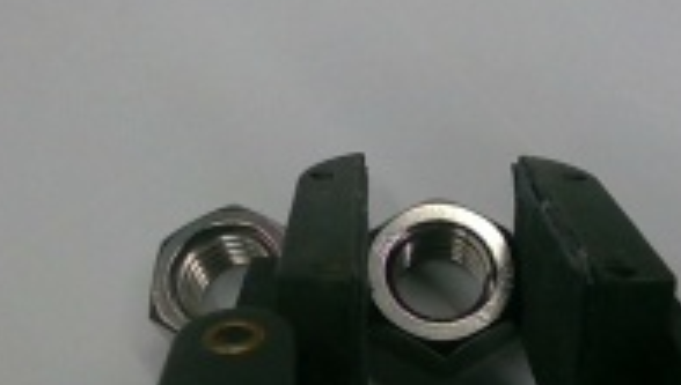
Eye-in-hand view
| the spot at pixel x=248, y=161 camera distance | 5.1 inches |
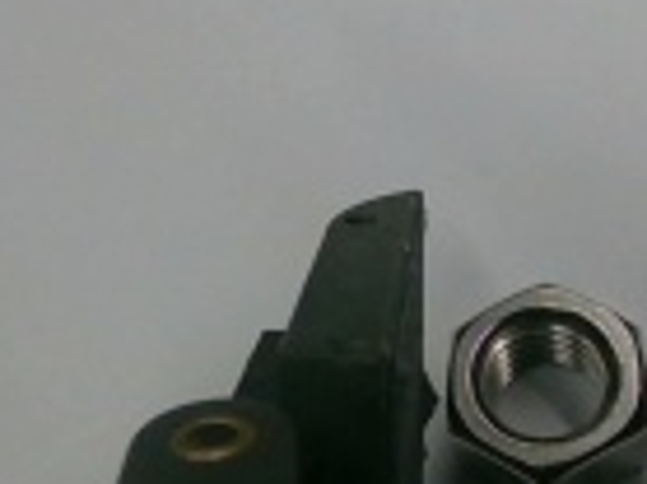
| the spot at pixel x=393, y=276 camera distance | 3.2 inches |
